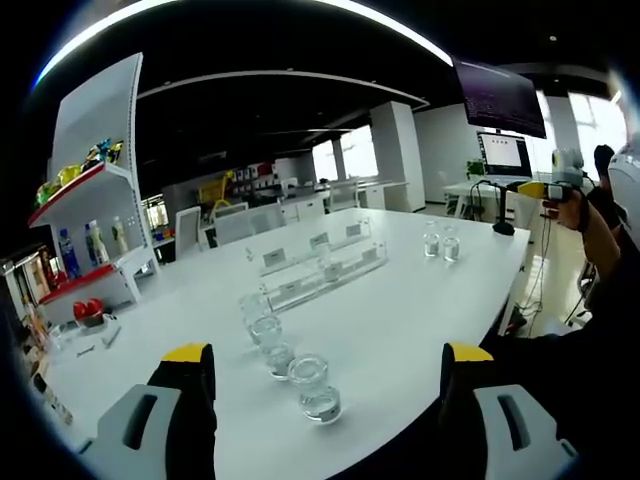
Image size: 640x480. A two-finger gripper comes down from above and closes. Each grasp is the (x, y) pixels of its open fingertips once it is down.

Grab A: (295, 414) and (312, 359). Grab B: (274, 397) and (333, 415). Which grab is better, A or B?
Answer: A

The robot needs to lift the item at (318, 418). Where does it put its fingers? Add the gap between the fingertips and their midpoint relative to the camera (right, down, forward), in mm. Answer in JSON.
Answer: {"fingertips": [[285, 396], [342, 377]], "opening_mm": 59, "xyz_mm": [-12, 139, 171]}

